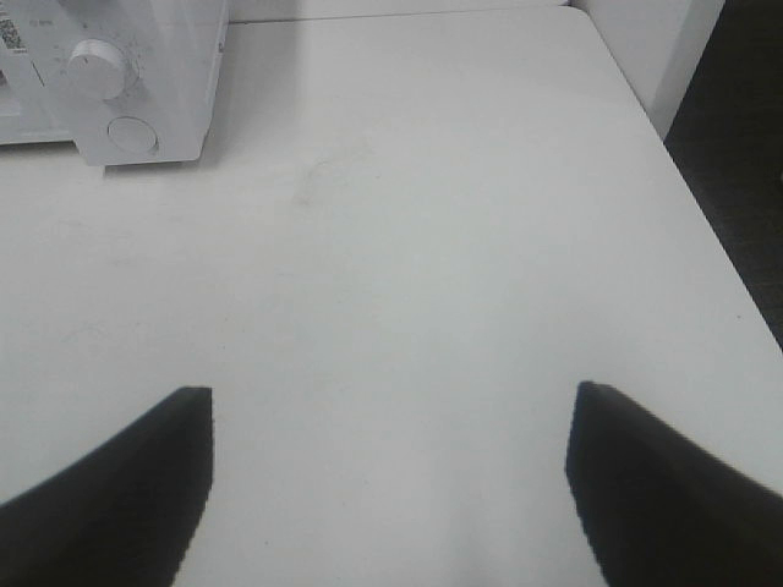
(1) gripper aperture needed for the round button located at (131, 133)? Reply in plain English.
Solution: Something like 36 millimeters.
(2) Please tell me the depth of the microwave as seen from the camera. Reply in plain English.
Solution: The depth is 425 millimeters.
